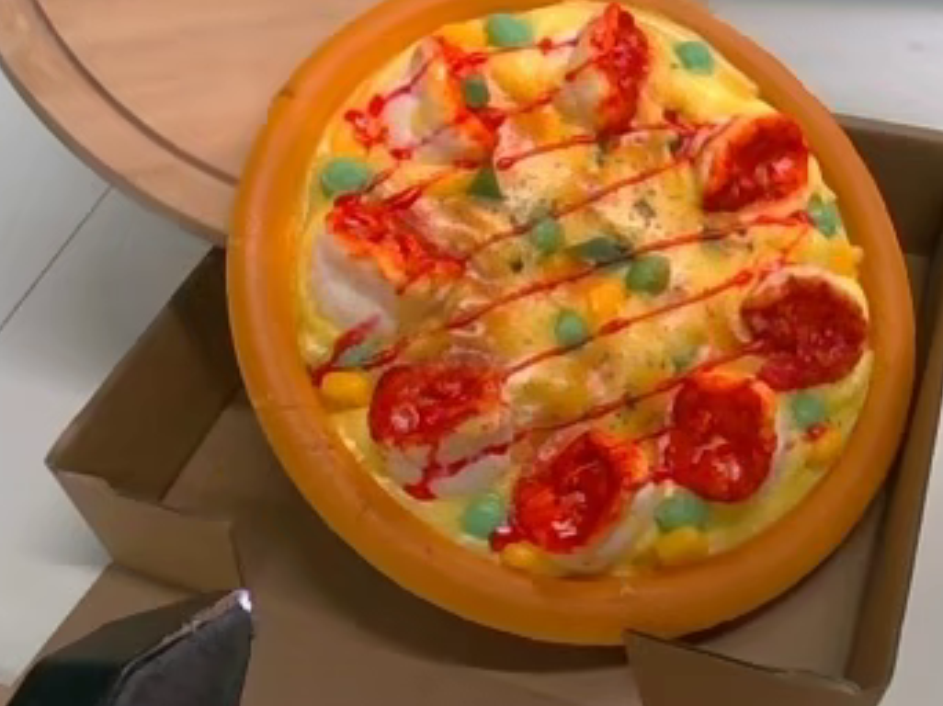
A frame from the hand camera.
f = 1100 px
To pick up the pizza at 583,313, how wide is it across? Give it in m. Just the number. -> 0.139
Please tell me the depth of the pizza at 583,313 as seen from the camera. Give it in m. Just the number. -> 0.253
